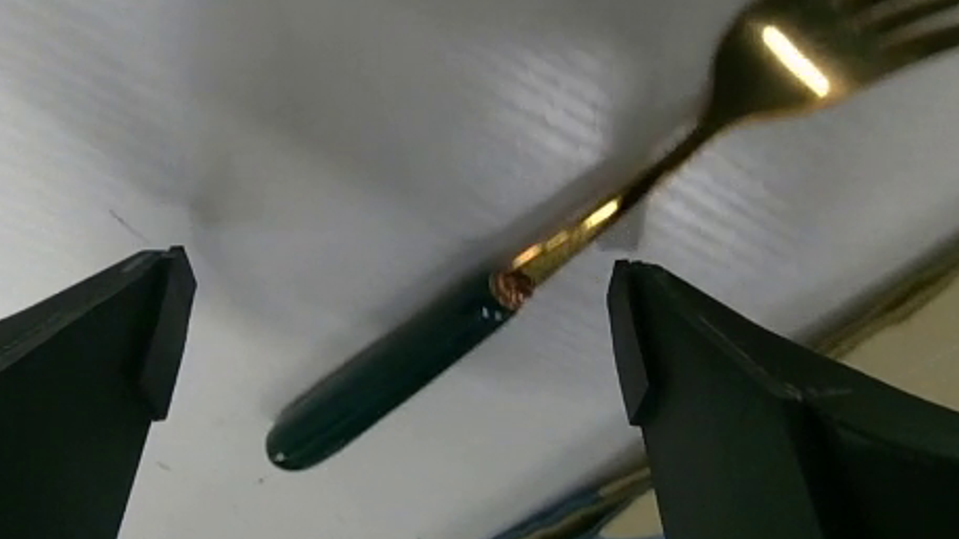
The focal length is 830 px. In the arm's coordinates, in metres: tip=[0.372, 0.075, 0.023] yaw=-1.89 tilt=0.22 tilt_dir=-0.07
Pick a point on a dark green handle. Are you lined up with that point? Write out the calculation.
Dark green handle: at (454, 324)
Spot straight below the gripper: (399, 240)
Offset right in the image ≈ 0.010 m
Offset up in the image ≈ -0.022 m
Image right, in the arm's axes = (cos(yaw), sin(yaw)) = (cos(-1.89), sin(-1.89)) = (-0.314, -0.949)
Image up, in the arm's axes = (-sin(yaw), cos(yaw)) = (0.949, -0.314)
Move = offset right * image right + offset up * image up = 0.010 * (-0.314, -0.949) + (-0.022) * (0.949, -0.314) = (-0.024, -0.003) m
New position = tip + move = (0.372, 0.075) + (-0.024, -0.003) = (0.348, 0.072) m
Distance to move = sqrt((-0.024)^2 + (-0.003)^2) = 0.024 m
Lined up (within 0.02 m)? 0.024 >= 0.02, so no
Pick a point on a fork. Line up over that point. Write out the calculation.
Fork: at (844, 24)
Spot straight below the gripper: (399, 240)
Offset right in the image ≈ 0.066 m
Offset up in the image ≈ 0.049 m
Image right, in the arm's axes = (cos(yaw), sin(yaw)) = (cos(-1.89), sin(-1.89)) = (-0.314, -0.949)
Image up, in the arm's axes = (-sin(yaw), cos(yaw)) = (0.949, -0.314)
Move = offset right * image right + offset up * image up = 0.066 * (-0.314, -0.949) + 0.049 * (0.949, -0.314) = (0.026, -0.078) m
New position = tip + move = (0.372, 0.075) + (0.026, -0.078) = (0.398, -0.003) m
Distance to move = sqrt(0.026^2 + (-0.078)^2) = 0.082 m
Lined up already (within 0.02 m)? 0.082 >= 0.02, so no
